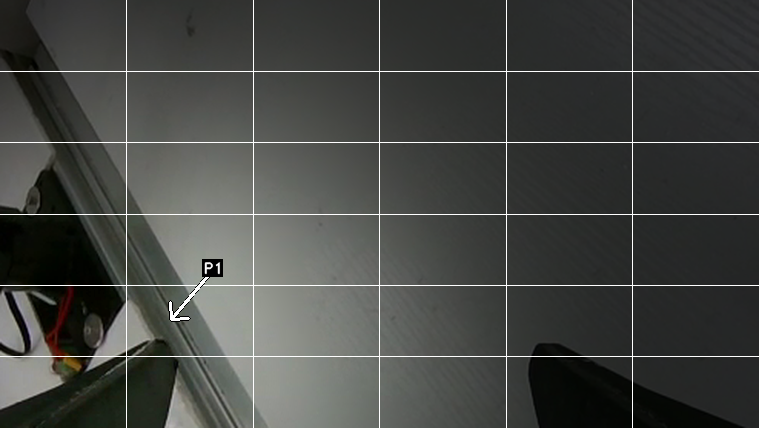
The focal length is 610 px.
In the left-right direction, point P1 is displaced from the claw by 139 millimetres to the left.
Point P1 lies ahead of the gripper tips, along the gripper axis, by 197 millimetres.
